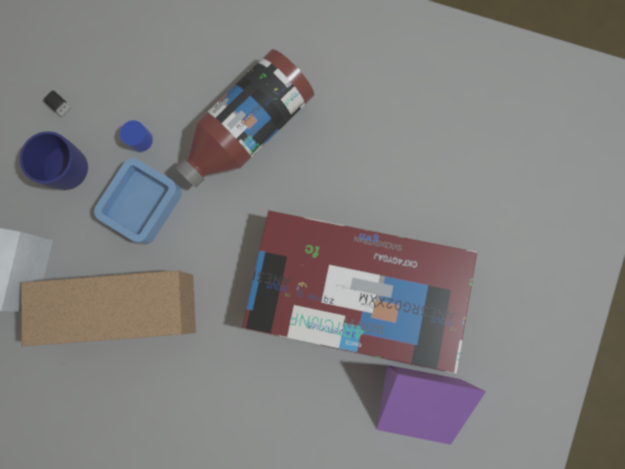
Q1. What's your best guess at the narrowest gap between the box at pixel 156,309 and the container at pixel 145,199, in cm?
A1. 3.7 centimetres.

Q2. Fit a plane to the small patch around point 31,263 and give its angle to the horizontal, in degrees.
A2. 90 deg.

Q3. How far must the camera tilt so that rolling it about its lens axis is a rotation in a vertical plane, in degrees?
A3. 82 deg.

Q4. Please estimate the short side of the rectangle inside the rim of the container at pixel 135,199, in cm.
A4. 5.0 centimetres.

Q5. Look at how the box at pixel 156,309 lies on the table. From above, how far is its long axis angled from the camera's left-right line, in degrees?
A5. 4 deg.

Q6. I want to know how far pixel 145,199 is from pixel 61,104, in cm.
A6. 14.8 centimetres.

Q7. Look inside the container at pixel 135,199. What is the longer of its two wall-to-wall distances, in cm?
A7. 6.1 centimetres.

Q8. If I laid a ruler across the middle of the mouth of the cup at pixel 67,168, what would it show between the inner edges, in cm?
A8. 5.0 centimetres.

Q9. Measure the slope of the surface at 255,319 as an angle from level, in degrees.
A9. 0 deg.

